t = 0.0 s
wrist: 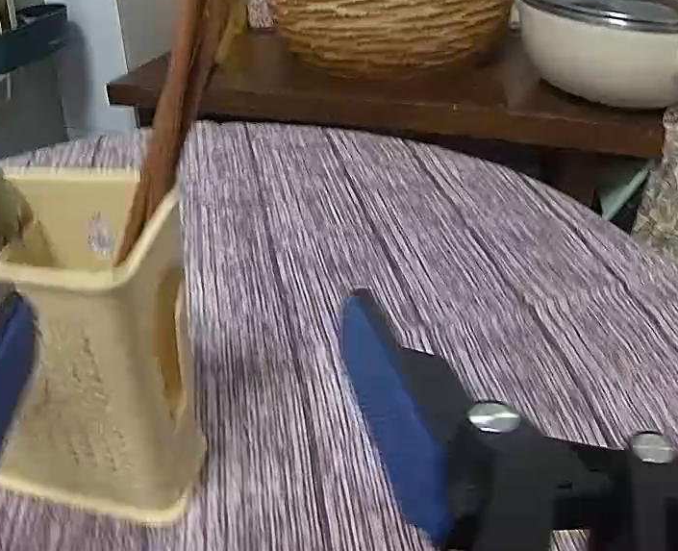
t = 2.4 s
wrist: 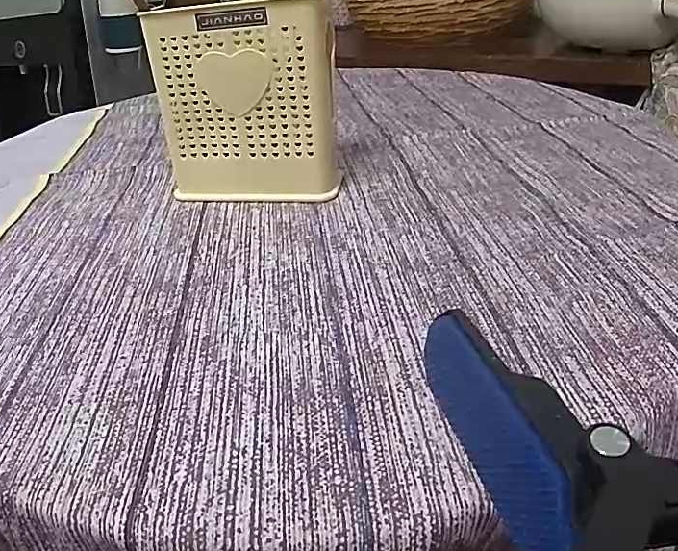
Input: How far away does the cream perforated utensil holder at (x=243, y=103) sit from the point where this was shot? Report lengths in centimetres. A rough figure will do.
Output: about 41 cm
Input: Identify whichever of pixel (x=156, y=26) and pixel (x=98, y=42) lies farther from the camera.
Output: pixel (x=98, y=42)
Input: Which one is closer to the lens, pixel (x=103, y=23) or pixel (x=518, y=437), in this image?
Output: pixel (x=518, y=437)
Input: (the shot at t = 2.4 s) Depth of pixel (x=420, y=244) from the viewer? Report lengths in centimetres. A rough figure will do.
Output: about 38 cm
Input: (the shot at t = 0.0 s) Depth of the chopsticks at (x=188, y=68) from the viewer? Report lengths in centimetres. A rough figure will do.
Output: about 19 cm
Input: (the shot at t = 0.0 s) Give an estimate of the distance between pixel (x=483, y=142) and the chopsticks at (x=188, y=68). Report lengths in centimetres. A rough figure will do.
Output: about 57 cm
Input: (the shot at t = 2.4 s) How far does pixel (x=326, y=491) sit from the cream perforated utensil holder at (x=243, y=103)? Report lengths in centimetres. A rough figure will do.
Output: about 29 cm
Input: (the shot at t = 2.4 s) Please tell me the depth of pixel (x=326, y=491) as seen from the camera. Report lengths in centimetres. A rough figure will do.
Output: about 21 cm
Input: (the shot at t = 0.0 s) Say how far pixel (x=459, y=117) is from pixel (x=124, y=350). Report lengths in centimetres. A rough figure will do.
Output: about 58 cm
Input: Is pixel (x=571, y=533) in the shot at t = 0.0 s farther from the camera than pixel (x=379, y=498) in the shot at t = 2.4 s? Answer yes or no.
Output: yes
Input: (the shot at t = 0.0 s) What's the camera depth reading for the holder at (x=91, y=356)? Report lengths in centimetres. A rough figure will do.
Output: about 19 cm
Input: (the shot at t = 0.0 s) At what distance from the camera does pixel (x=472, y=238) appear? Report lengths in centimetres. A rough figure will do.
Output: about 46 cm
